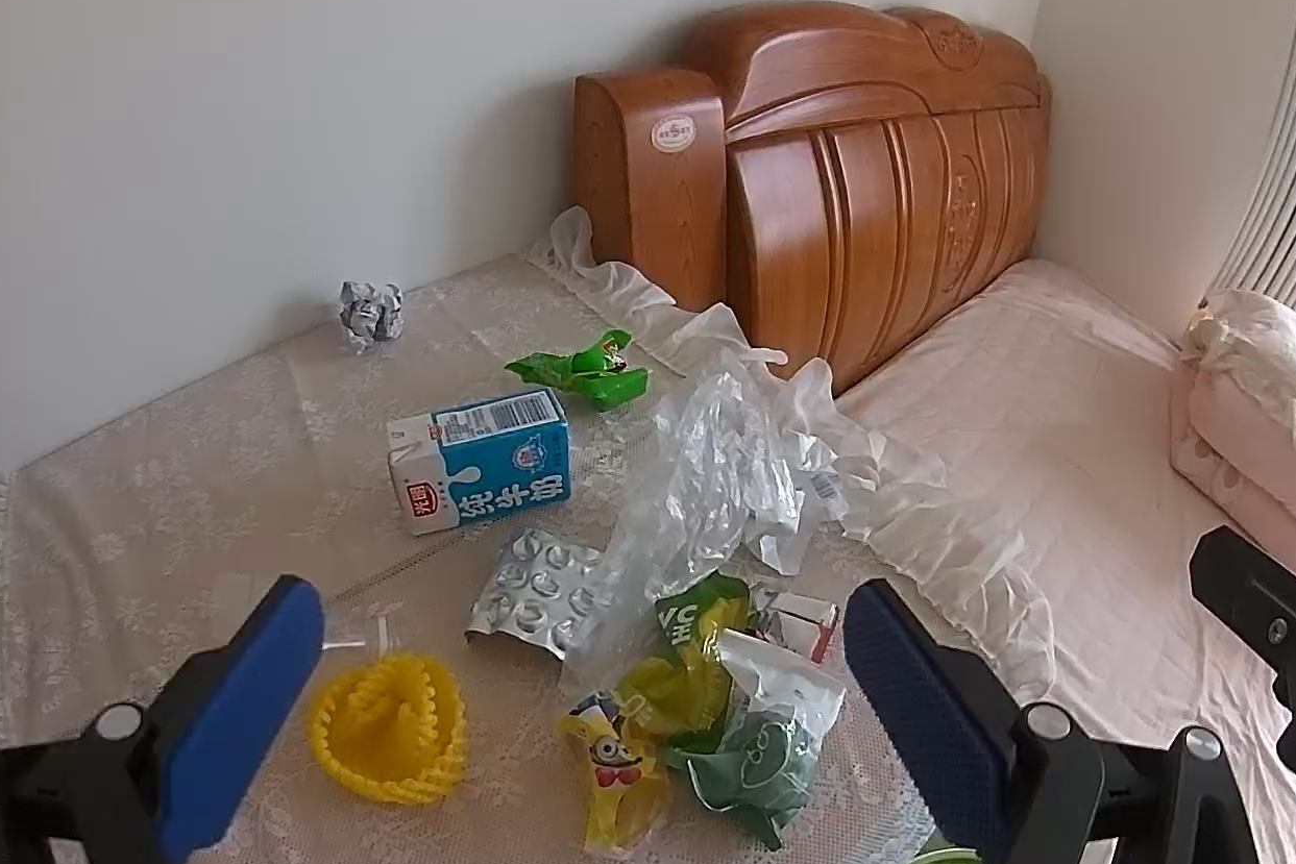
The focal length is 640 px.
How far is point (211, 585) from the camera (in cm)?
35.8
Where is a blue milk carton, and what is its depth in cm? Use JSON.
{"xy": [492, 458], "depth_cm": 37.3}
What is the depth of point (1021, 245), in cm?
131.4
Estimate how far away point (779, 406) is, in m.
0.47
